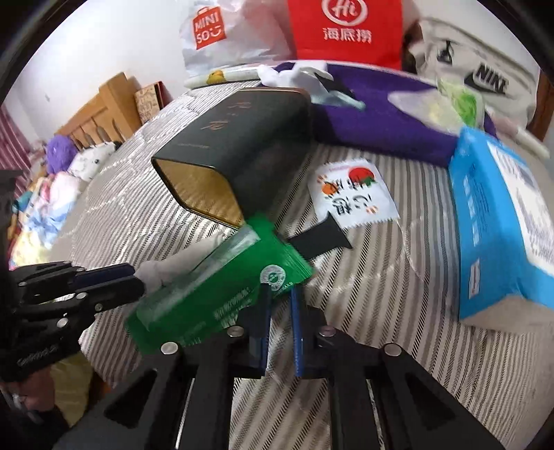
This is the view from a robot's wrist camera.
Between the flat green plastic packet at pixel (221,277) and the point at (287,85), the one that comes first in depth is the flat green plastic packet at pixel (221,277).
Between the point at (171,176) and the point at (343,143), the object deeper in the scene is the point at (343,143).
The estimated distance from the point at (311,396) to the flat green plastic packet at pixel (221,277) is 0.09 m.
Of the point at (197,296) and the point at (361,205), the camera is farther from the point at (361,205).
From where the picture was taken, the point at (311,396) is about 0.09 m away.
